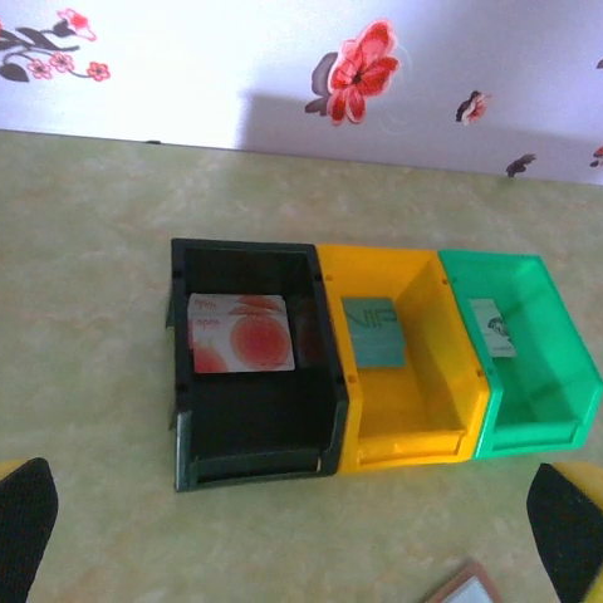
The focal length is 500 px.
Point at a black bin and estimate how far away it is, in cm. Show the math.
Pixel: (261, 434)
Edge pixels: (253, 242), (261, 479)
Span in pixels = sqrt((261 - 253)**2 + (479 - 242)**2) = 237 px
Real span ~ 18.2 cm
Depth = focal length * real span / span in pixels = 500 * 18.2 / 237 = 38.4 cm
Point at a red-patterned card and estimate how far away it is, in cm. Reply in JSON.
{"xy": [241, 333], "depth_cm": 42.9}
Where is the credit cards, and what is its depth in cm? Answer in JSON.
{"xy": [373, 332], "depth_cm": 47.0}
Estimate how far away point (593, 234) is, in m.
0.672
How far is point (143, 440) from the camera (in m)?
0.375
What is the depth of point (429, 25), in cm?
47.9
